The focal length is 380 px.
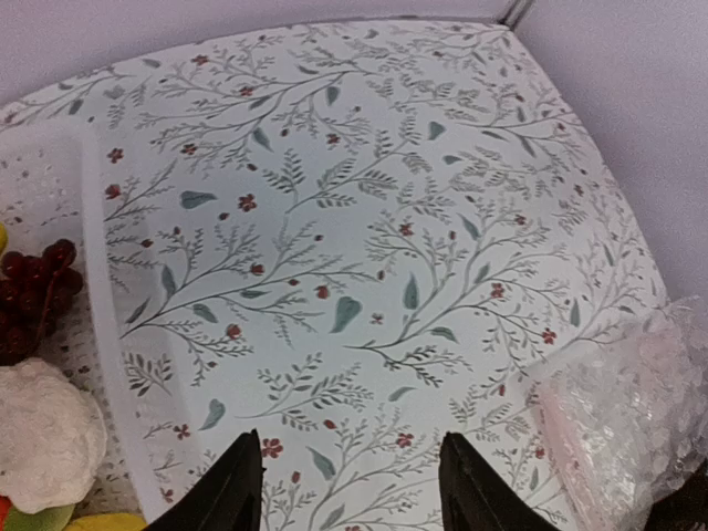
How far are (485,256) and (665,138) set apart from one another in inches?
14.23

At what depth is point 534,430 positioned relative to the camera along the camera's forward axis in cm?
30.2

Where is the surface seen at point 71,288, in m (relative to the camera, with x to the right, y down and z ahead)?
(-0.202, 0.020, 0.222)

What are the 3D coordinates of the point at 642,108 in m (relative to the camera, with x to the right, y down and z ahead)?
(0.426, -0.221, 0.406)

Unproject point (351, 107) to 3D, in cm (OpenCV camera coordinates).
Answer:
(0.1, -16.0, 37.3)

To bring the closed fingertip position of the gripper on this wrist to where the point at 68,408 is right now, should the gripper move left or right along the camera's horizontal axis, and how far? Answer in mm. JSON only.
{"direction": "left", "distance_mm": 175}

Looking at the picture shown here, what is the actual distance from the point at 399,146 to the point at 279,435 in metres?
0.289

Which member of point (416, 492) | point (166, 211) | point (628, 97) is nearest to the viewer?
point (416, 492)

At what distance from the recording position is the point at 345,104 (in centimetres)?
37.3

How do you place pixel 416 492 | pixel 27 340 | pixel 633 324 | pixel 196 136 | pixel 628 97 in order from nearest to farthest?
pixel 27 340
pixel 416 492
pixel 196 136
pixel 633 324
pixel 628 97

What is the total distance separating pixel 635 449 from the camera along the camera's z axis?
1.047 ft

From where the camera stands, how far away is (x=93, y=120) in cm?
30.5

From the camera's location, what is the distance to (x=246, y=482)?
3.06 inches

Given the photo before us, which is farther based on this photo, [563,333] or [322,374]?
[563,333]

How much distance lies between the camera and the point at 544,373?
0.324 m

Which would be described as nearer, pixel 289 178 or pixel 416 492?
pixel 416 492

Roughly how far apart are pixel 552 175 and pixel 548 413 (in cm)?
28.0

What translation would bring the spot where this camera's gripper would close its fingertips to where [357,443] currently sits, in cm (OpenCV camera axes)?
(0.5, 8.9, 17.5)

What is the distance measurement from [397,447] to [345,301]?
0.127 meters

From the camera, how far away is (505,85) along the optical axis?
0.452 metres

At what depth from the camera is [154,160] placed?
30.7cm

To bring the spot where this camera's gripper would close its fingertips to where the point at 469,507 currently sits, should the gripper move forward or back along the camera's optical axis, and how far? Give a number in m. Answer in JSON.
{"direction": "back", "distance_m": 0.025}

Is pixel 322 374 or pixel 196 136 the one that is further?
pixel 196 136

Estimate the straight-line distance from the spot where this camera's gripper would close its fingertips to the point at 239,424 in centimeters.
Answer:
19.4

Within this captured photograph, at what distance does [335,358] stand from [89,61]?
426mm

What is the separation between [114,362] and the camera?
19.0 centimetres
